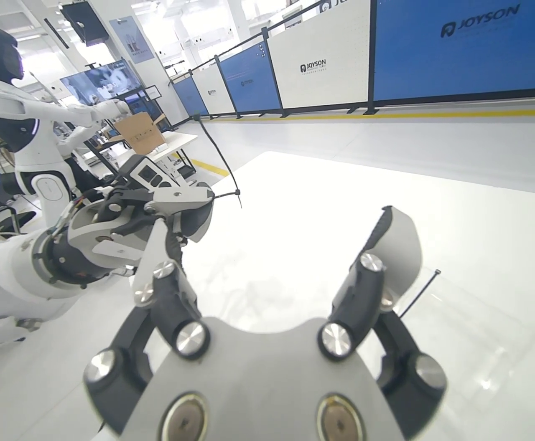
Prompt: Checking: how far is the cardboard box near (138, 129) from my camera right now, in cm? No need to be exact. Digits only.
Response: 137

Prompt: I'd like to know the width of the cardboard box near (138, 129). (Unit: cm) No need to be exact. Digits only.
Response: 24

